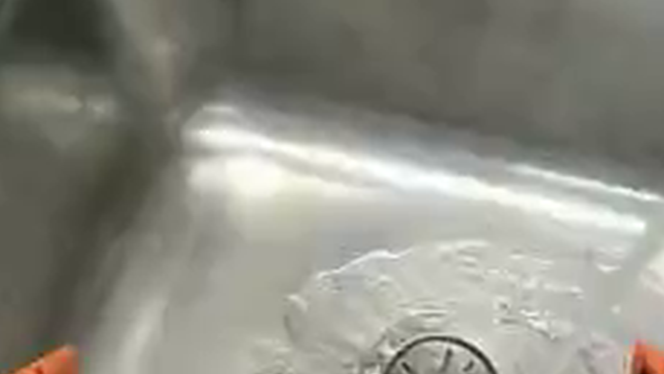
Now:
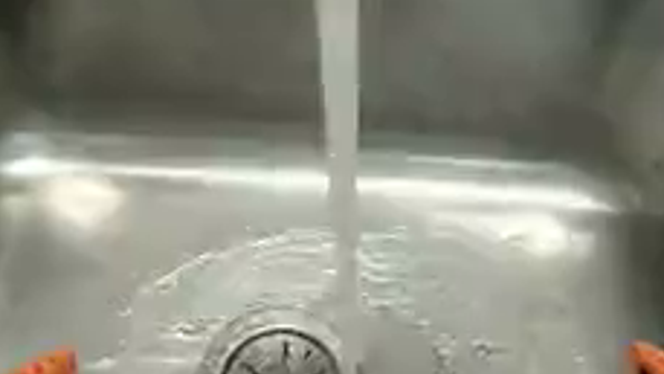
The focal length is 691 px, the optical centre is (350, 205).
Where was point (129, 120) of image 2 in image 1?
[329, 107]
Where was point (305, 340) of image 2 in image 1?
[470, 352]
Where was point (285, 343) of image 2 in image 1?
[449, 351]
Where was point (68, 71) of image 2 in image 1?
[286, 51]
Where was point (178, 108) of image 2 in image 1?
[381, 103]
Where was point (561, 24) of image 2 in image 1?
out of view
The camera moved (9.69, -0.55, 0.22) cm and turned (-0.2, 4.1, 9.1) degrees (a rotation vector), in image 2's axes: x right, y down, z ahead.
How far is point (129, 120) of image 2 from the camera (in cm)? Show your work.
Match in image 1: (329, 107)
Lens distortion: small
Corrected for the turn = (329, 107) rotated by (0.2, -4.1, -9.1) degrees = (264, 113)
Parallax in x = 264 - 129 = 135 px
Pixels from centre = 264 - 350 = -86 px
Depth = (focal length * move right - pixels from centre * move ahead) / parallax = (691 * 9.69 - (-86) * 0.22) / 135 = (6695.79 - (-18.92)) / 135 = 6714.71 / 135 = 49.7 cm
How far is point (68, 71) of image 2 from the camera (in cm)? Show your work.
Match in image 1: (286, 51)
Lens distortion: small
Corrected for the turn = (286, 51) rotated by (0.2, -4.1, -9.1) degrees = (212, 63)
Parallax in x = 212 - 68 = 144 px
Pixels from centre = 212 - 350 = -138 px
Depth = (focal length * move right - pixels from centre * move ahead) / parallax = (691 * 9.69 - (-138) * 0.22) / 144 = (6695.79 - (-30.36)) / 144 = 6726.15 / 144 = 46.7 cm
